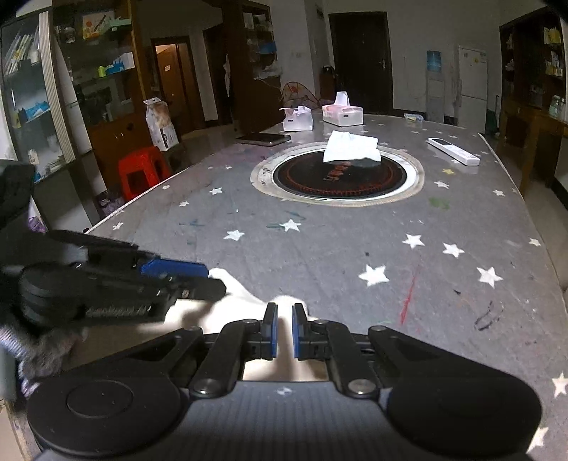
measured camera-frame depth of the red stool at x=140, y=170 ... 67.9 in
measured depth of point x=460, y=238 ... 10.1 in
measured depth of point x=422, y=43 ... 116.5 in
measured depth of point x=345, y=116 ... 27.5 in
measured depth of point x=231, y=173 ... 19.4 in
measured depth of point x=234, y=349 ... 3.0 in
